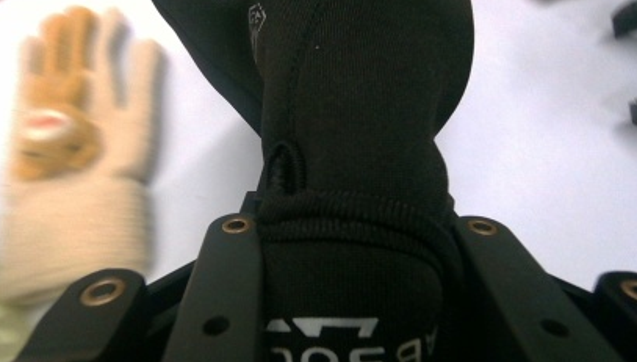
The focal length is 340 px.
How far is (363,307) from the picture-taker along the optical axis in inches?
2.49

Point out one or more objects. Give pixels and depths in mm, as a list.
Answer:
- black glove (362,113): 76 mm

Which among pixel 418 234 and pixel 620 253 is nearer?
pixel 418 234

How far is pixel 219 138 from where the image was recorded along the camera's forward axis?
0.696 ft

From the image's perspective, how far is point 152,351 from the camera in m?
0.063

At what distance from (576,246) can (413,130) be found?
0.541ft

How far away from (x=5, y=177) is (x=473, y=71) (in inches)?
11.95

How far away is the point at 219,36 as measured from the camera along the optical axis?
0.354ft

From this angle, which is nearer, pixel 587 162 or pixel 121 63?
pixel 587 162

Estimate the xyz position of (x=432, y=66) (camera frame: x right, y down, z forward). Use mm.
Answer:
(28, -28, 84)

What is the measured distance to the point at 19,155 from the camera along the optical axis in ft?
0.602

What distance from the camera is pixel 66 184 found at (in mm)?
183

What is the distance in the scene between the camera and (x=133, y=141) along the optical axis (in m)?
0.197

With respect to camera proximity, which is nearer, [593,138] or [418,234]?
[418,234]

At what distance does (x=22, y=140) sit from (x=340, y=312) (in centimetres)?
20.7

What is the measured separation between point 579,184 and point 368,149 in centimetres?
18.7

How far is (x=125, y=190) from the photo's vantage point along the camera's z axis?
0.598ft

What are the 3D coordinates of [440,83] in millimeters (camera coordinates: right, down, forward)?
(32, -25, 88)
